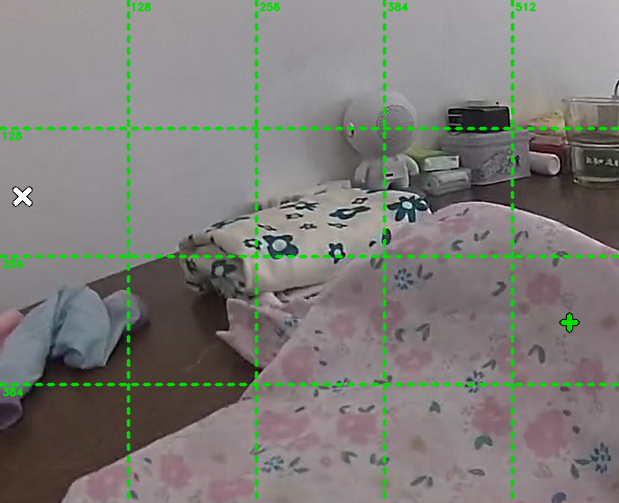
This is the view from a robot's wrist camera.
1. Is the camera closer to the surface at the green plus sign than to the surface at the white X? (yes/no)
yes
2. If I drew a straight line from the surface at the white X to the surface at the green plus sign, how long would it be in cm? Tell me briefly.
Straight line: 55.7cm.
